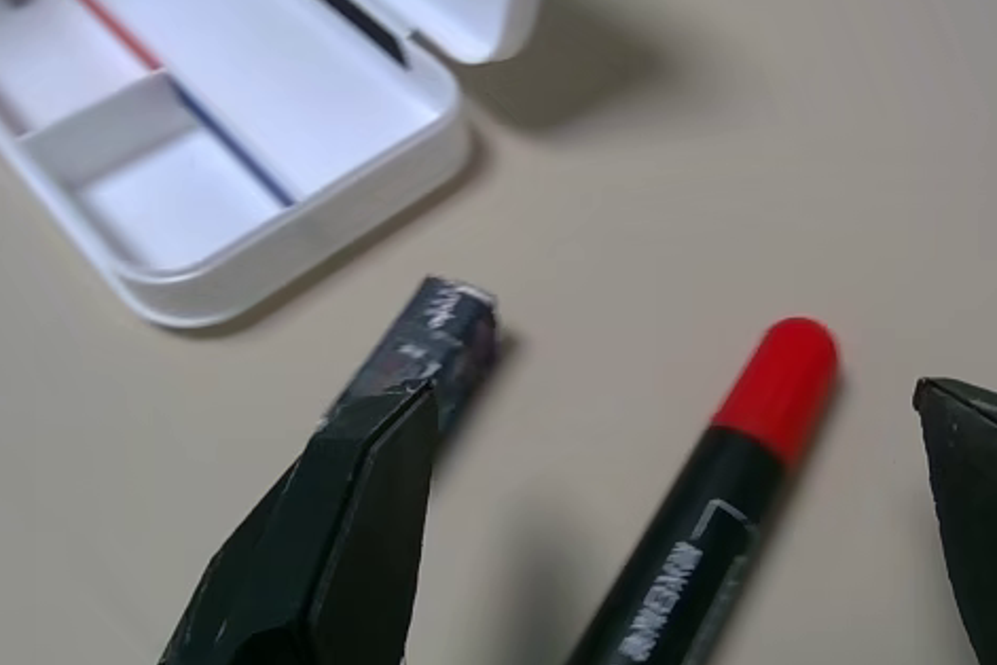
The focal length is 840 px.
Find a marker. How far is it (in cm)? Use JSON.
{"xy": [636, 659], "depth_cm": 12.8}
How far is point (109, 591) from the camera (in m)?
0.15
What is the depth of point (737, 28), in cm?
23.0
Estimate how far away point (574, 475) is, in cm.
16.0
